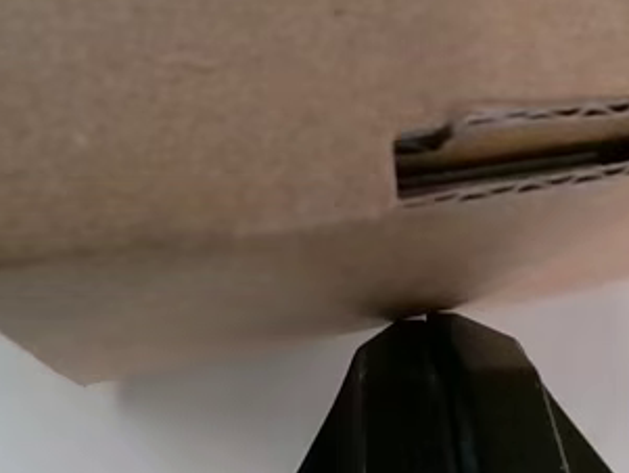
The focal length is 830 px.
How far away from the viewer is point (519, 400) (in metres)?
0.067

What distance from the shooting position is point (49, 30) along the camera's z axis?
52 mm

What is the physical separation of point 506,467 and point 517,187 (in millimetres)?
22

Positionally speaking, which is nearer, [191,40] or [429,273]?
[191,40]

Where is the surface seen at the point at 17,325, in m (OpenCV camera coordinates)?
(-0.023, 0.007, 0.065)

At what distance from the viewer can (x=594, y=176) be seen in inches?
2.26

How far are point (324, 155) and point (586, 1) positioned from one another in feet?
0.072

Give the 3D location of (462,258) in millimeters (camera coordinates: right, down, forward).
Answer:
(13, 2, 73)

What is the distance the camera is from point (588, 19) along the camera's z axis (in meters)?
0.056

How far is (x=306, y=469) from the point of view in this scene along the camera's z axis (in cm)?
6.8

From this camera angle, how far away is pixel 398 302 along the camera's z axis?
0.087 metres

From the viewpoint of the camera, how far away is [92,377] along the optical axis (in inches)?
3.85

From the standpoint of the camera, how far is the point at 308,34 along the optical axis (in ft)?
0.173

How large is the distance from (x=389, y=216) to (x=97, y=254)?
0.018 m

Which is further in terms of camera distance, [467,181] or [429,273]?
[429,273]

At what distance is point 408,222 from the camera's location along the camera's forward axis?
5.6 centimetres

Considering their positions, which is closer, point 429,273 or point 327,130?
point 327,130

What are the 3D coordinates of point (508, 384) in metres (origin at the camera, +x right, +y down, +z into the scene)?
(0.017, 0.013, 0.068)

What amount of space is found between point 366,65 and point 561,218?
2.3 cm
